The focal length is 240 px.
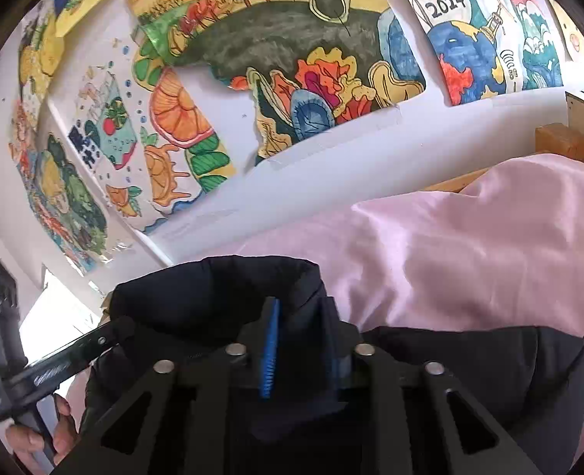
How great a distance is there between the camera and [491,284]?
115mm

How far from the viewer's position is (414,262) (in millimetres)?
173

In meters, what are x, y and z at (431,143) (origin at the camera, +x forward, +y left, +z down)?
(0.241, -0.170, -0.115)

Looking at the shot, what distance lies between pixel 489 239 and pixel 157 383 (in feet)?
0.689

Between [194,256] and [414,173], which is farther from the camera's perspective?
[194,256]

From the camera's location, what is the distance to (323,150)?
271mm

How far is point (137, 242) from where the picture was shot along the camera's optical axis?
0.411 meters

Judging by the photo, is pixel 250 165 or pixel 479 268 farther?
pixel 250 165

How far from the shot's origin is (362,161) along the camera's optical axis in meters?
0.272

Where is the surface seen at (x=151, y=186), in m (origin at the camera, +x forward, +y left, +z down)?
(0.321, 0.219, -0.079)

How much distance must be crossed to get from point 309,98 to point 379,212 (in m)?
0.147

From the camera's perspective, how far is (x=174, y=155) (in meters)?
0.289

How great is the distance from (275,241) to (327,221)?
6.4 centimetres

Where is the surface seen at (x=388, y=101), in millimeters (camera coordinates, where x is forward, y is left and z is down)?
(222, -107, -153)

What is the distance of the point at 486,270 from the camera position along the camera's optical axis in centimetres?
12.3

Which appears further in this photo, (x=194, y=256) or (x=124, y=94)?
(x=194, y=256)

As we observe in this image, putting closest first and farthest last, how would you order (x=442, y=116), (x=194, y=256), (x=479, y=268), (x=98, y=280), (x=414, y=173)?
(x=479, y=268)
(x=442, y=116)
(x=414, y=173)
(x=194, y=256)
(x=98, y=280)

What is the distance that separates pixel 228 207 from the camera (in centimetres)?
33.3

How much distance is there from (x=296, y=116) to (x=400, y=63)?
0.138m

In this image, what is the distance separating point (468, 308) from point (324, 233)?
15.7 centimetres

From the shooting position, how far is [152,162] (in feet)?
0.972

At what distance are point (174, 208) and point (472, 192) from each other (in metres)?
0.388

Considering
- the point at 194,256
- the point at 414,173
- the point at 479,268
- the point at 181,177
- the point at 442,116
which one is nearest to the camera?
the point at 479,268
